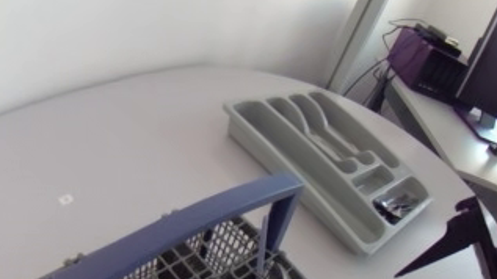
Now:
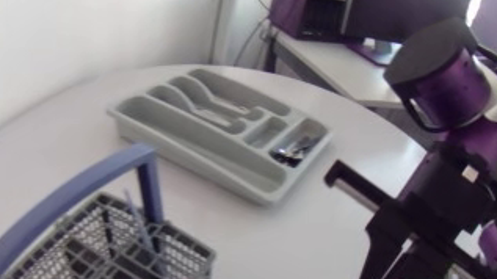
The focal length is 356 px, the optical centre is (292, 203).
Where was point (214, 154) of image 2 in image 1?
[318, 185]
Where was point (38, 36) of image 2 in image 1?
[170, 7]
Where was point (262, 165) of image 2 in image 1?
[364, 212]
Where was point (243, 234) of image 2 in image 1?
[331, 276]
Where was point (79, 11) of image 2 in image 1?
out of view
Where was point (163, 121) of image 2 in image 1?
[278, 135]
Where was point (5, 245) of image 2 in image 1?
[137, 245]
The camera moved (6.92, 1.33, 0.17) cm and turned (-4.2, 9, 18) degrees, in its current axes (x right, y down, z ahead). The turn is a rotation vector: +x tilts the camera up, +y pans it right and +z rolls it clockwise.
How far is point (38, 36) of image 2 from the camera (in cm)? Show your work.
In image 1: (170, 7)
Lens distortion: too large to triangulate
Depth by eye ~ 55.8 cm
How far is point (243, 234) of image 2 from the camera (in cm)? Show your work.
In image 1: (331, 276)
Lens distortion: small
With the camera's turn undone = (331, 276) rotated by (4.2, -9, -18) degrees = (292, 242)
Shift in x = 292 - 243 = 49 px
Pixels from centre = 292 - 292 = 0 px
Depth = (focal length * move right - pixels from centre * move ahead) / shift = (356 * 6.92 - 0 * 0.17) / 49 = (2463.52 - 0) / 49 = 2463.52 / 49 = 50.3 cm
